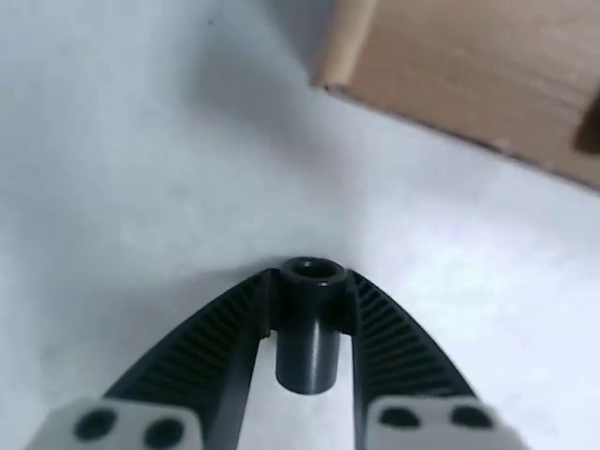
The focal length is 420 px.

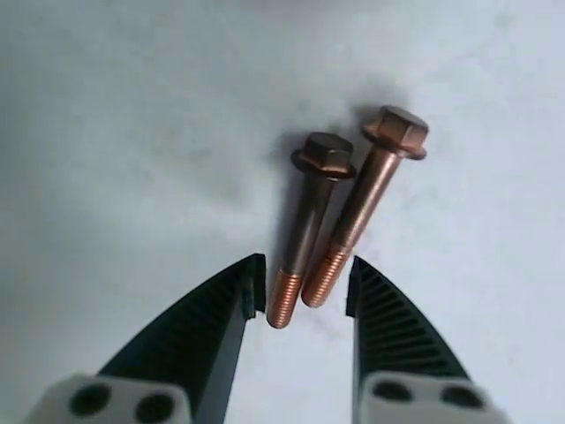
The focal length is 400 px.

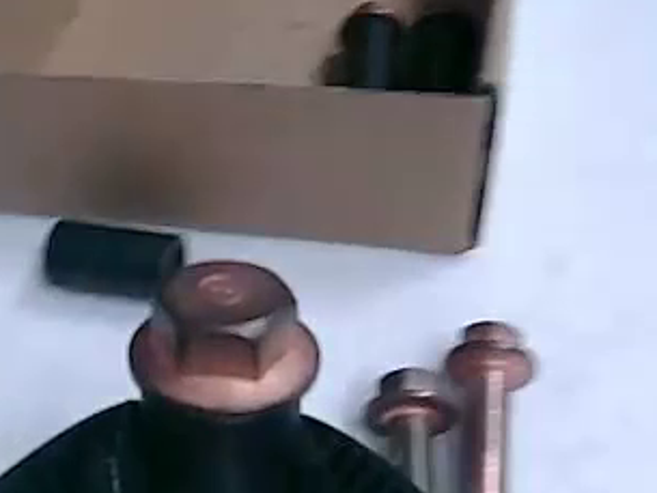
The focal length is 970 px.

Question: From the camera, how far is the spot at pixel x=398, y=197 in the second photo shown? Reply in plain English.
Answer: About 0.133 meters from the camera.

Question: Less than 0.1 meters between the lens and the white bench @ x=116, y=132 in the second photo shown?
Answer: No.

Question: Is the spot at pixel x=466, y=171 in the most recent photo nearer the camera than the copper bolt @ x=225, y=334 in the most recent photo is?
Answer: No.

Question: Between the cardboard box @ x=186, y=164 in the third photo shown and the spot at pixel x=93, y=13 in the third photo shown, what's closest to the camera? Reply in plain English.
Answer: Going with the cardboard box @ x=186, y=164 in the third photo shown.

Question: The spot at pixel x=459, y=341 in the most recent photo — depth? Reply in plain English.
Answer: Approximately 0.243 meters.

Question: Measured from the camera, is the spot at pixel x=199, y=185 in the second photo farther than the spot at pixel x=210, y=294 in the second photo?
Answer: Yes.

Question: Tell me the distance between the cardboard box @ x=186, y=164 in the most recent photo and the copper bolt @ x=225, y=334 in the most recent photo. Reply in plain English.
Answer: 0.149 meters

